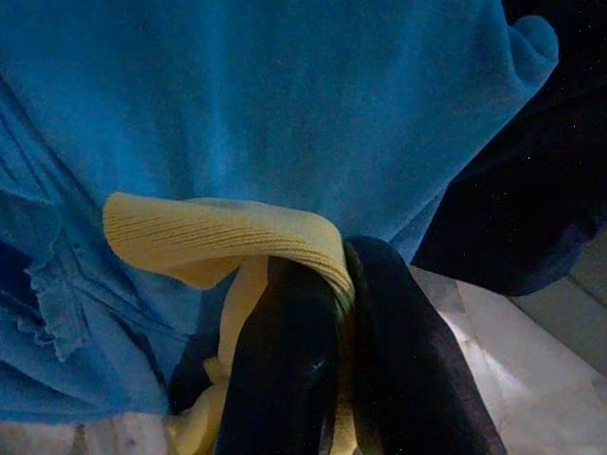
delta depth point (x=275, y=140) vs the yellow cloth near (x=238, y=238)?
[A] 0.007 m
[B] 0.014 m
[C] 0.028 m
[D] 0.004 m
C
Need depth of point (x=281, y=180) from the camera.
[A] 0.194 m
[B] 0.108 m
B
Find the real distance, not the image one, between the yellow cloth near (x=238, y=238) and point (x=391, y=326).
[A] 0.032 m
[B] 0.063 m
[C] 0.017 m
A
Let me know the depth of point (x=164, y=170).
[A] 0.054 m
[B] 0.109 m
B
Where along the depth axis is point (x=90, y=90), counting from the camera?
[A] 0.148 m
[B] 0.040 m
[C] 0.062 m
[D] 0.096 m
D
